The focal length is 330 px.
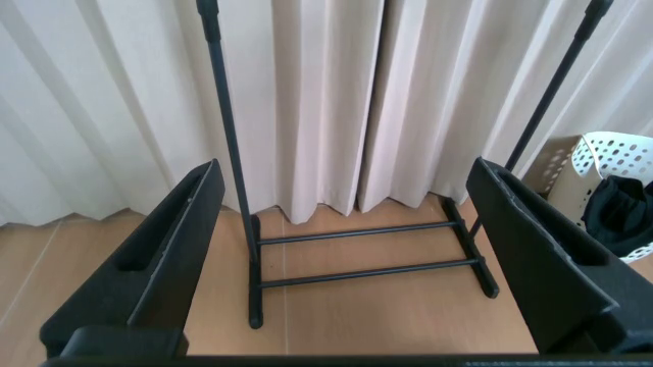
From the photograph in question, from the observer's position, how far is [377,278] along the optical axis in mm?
1127

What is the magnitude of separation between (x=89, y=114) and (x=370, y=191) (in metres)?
0.887

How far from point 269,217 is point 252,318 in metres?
0.404

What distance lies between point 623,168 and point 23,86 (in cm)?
194.1

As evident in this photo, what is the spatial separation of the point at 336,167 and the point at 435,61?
451mm

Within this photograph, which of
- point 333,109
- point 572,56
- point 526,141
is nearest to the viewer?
point 572,56

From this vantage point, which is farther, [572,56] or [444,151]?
[444,151]

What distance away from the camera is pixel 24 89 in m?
0.850

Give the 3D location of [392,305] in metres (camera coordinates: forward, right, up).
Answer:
(1.061, 0.221, -0.390)

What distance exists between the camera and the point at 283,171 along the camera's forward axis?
112.3cm

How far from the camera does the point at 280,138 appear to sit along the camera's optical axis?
103.4 cm

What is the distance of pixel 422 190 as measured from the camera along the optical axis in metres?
1.246

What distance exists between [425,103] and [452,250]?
55.3cm

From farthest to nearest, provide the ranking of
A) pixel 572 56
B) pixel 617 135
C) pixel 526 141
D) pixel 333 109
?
pixel 617 135, pixel 333 109, pixel 526 141, pixel 572 56

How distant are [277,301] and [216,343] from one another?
0.208 m

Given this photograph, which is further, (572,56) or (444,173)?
(444,173)

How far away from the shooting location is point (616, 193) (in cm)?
95.5

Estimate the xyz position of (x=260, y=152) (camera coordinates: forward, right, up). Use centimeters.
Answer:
(107.9, -20.0, 9.8)

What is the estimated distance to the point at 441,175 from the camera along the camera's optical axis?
1297 millimetres

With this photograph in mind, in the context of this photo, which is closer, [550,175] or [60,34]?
[60,34]

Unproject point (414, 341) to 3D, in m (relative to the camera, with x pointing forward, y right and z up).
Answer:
(0.986, 0.272, -0.470)

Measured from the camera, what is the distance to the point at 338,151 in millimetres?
1098

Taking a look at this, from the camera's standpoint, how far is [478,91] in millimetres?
1016
